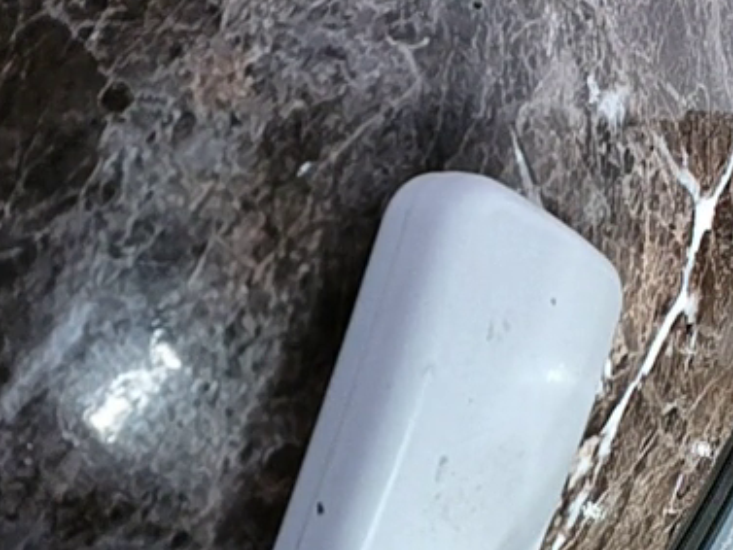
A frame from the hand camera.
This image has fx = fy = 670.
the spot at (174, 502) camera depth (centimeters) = 8.4
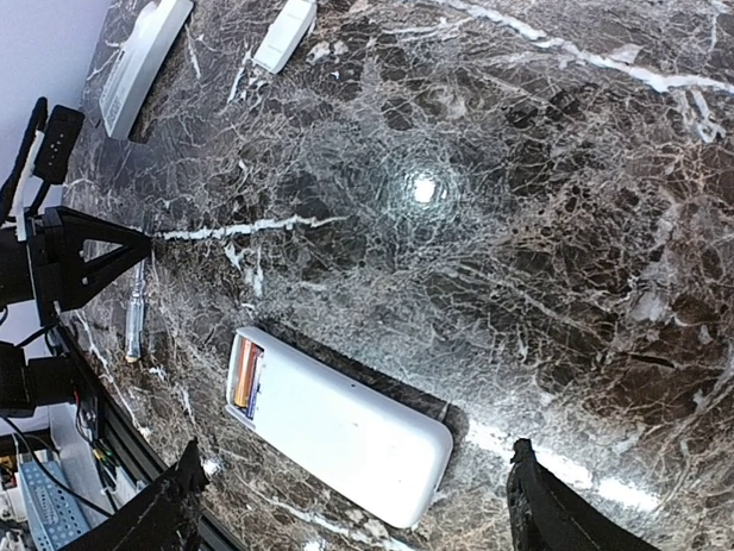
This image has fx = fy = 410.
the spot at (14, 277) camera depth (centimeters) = 20.2
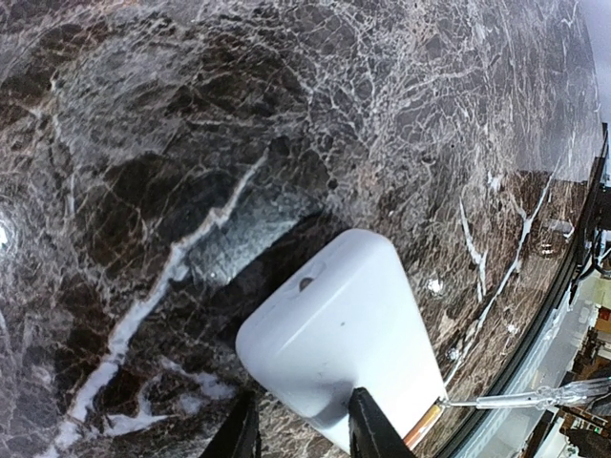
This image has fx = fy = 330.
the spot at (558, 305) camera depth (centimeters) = 29.9
